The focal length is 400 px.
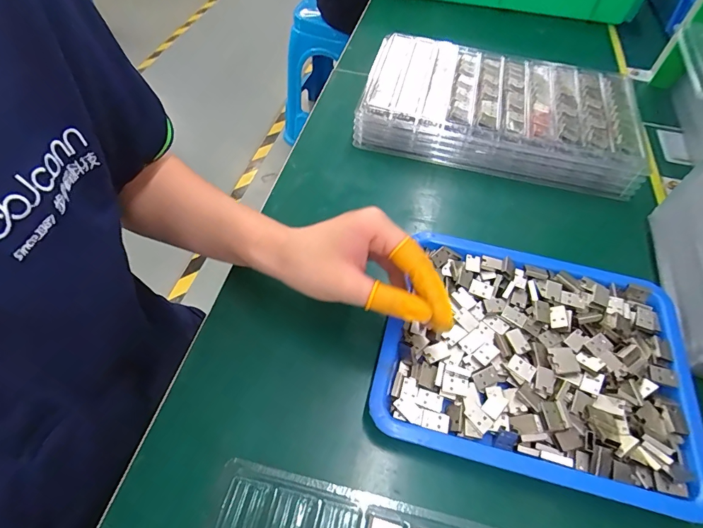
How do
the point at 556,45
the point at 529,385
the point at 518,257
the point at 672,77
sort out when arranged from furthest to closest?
1. the point at 556,45
2. the point at 672,77
3. the point at 518,257
4. the point at 529,385

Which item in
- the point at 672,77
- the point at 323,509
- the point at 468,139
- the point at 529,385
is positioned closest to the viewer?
the point at 323,509

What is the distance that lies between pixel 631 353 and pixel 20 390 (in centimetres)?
37.1

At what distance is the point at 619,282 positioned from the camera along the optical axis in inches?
12.91

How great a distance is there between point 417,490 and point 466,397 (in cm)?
6.8

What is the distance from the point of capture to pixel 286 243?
0.277m

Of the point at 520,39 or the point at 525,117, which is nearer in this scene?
the point at 525,117

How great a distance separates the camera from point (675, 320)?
31.1cm

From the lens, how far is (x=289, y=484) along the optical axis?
0.256 meters

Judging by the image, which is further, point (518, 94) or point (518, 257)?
point (518, 94)

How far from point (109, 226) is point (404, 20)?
671mm

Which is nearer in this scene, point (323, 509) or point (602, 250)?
point (323, 509)

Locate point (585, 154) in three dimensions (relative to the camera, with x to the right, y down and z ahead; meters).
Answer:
(0.234, -0.109, 0.401)

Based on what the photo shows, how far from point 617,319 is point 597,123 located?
0.231m

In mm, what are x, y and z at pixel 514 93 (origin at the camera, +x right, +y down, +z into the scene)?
(182, -190, 447)

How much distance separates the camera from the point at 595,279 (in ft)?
1.083

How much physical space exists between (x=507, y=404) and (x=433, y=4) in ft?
2.176

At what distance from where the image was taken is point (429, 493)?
0.261 meters

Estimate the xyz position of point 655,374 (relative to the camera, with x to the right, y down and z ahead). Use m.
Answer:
(0.216, 0.078, 0.284)

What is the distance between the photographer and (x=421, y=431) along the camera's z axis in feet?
0.842

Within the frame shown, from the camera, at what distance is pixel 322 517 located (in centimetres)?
24.6

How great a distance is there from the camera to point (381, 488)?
0.854ft

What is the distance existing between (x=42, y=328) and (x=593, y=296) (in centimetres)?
36.2
